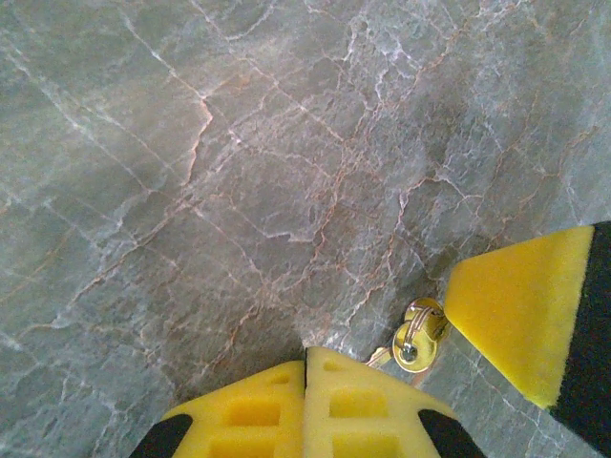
Comparing the spot at column 423, row 21 and the grey marbled table at pixel column 240, row 172, the smaller distance from the camera belongs to the grey marbled table at pixel column 240, row 172.
The distance from the camera to the key at pixel column 417, row 346 is 10.7 cm.
Taking the spot at column 284, row 189 as the reference, the spot at column 506, row 94 is farther away by 3.2 cm.
The actual distance between the key at pixel column 417, row 346 and the spot at column 479, row 226 is close to 4.4 cm.
The spot at column 479, row 226 has a depth from the camera of 12.0 cm.
Measured in 3D, the distance from the spot at column 523, row 186 to the grey marbled table at pixel column 240, row 172 is 10.0 cm.
Seen from the camera, the spot at column 263, row 188 lies at a depth of 8.9 cm.
Between the spot at column 586, row 285 and the spot at column 523, row 186, the lens is nearest to the spot at column 586, row 285.
